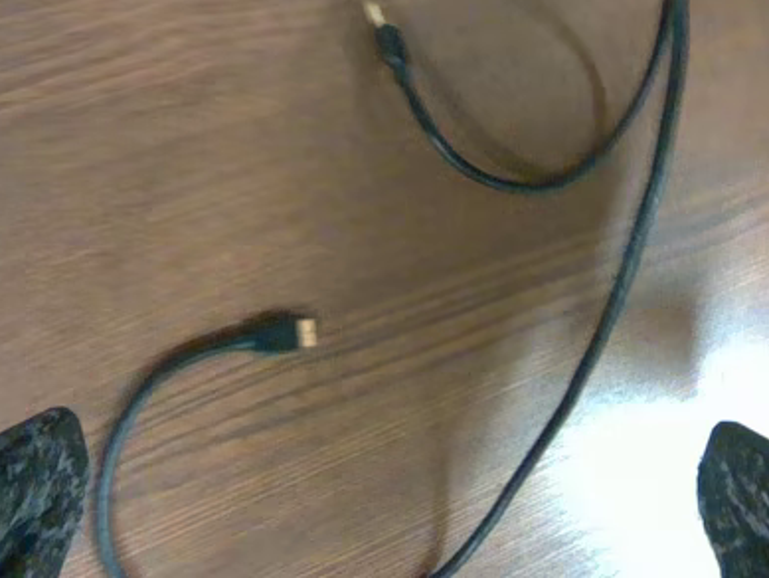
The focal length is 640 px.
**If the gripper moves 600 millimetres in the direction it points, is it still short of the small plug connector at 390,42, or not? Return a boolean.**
false

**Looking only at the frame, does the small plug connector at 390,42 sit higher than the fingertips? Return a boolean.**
true

